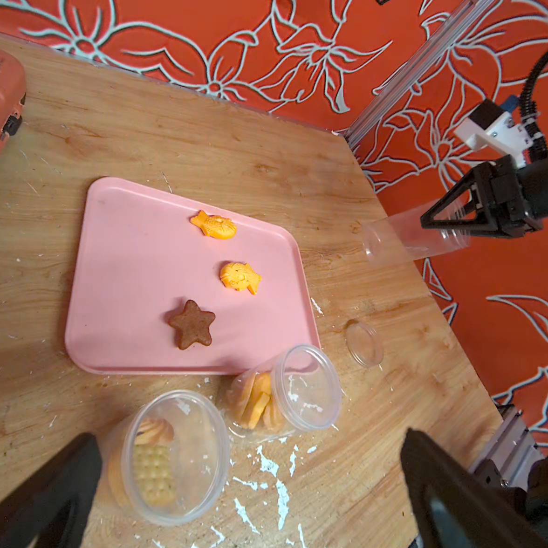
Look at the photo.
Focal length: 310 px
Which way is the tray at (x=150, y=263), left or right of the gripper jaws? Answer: left
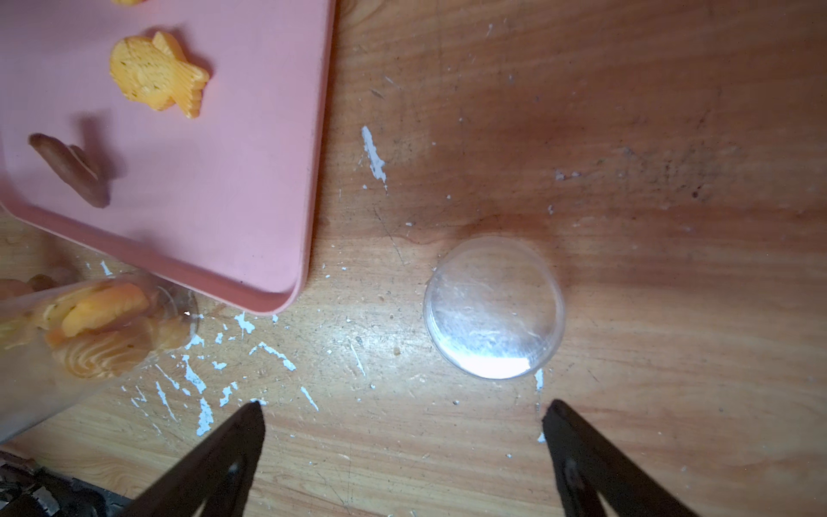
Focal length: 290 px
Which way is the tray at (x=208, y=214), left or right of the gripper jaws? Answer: left
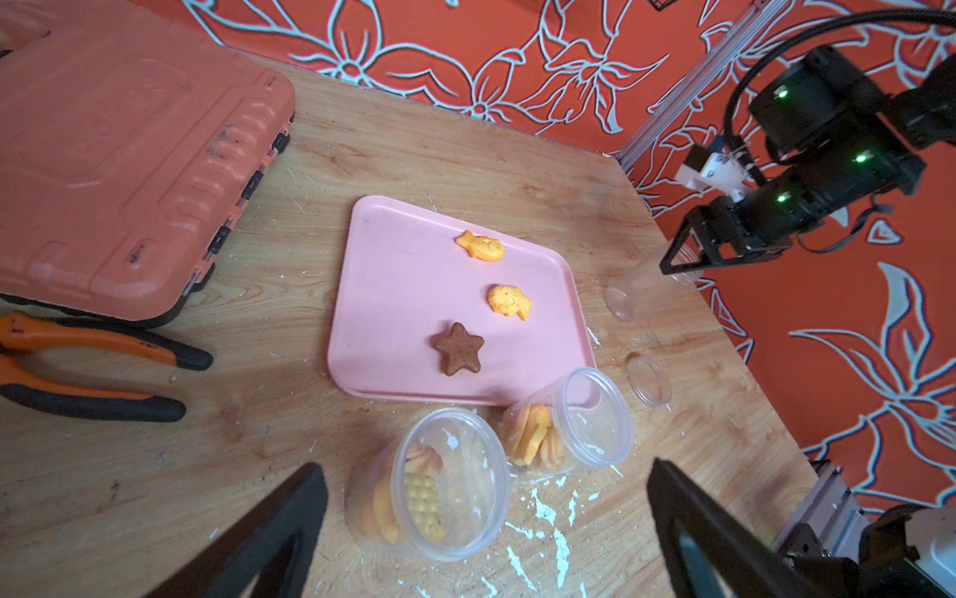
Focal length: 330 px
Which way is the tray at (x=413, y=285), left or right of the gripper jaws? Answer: left
